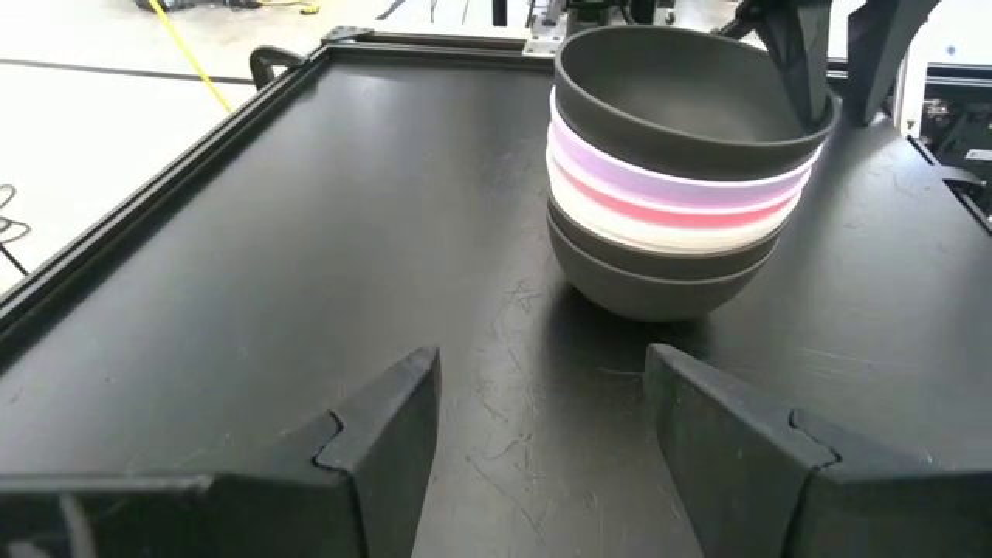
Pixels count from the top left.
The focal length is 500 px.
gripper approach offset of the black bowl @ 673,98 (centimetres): 26.6
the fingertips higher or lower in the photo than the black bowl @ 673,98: lower
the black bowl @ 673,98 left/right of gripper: right
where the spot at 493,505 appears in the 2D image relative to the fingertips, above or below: below
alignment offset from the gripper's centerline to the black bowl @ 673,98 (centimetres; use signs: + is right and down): 10.6, -5.8
